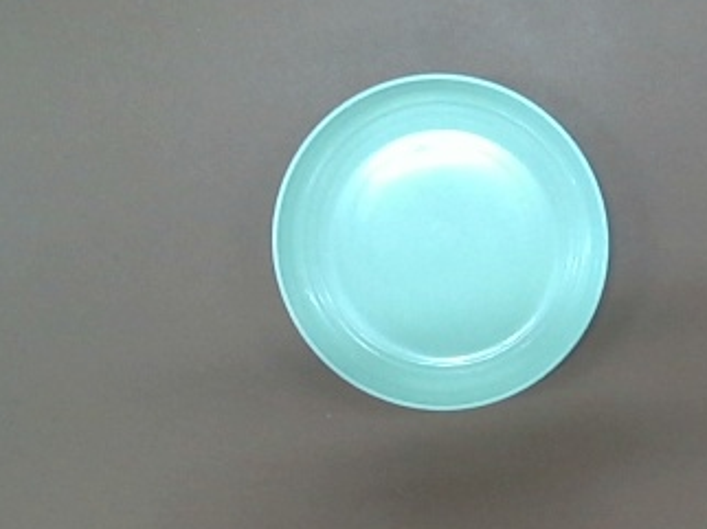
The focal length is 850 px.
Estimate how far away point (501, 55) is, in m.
0.502
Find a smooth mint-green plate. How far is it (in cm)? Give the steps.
Pixel: (442, 249)
Edges: (273, 242), (607, 242)
Apparent span = 607 - 273 = 334 px
Actual span: about 19.7 cm
Distance = focal length * actual span / apparent span = 850 * 19.7 / 334 = 50.1 cm
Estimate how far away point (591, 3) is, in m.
0.496
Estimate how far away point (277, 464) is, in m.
0.553
